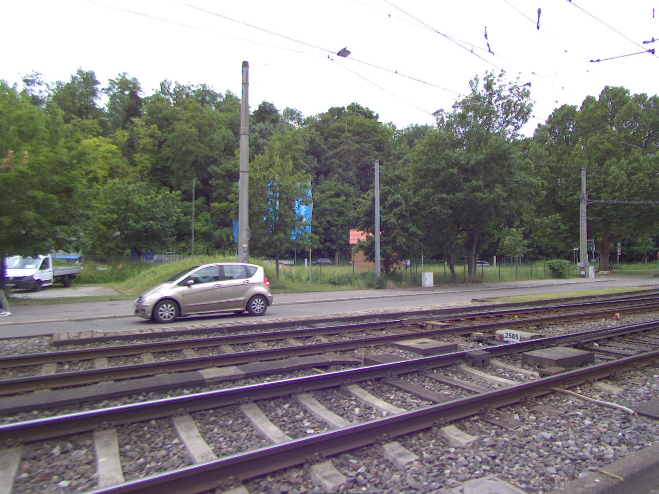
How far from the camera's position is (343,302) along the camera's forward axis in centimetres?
1496

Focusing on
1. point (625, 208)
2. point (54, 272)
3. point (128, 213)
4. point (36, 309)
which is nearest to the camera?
point (36, 309)

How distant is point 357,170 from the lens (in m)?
73.5

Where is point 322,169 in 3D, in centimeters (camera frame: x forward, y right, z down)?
(7897, -142, -1447)

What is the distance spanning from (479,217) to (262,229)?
14787 mm

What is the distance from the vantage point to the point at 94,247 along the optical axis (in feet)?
116

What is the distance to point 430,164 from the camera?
87.0 ft

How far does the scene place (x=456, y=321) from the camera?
869 cm

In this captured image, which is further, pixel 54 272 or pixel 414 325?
pixel 54 272

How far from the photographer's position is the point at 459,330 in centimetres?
893

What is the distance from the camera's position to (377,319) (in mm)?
9345

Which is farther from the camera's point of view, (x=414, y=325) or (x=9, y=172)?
(x=9, y=172)

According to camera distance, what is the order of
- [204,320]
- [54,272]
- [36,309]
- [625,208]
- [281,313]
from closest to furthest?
[204,320]
[281,313]
[36,309]
[54,272]
[625,208]

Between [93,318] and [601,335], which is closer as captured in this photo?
[601,335]

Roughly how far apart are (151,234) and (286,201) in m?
20.2

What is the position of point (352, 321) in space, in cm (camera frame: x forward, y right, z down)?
(902, 52, 160)

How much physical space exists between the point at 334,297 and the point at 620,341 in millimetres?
11736

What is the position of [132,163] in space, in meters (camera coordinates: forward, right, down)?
(71.08, -34.41, -14.02)

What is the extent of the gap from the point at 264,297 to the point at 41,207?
1061cm

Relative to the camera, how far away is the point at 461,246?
29.6 m

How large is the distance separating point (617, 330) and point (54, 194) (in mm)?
19039

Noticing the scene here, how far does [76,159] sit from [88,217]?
7.56 ft

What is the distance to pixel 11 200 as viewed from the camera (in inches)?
649
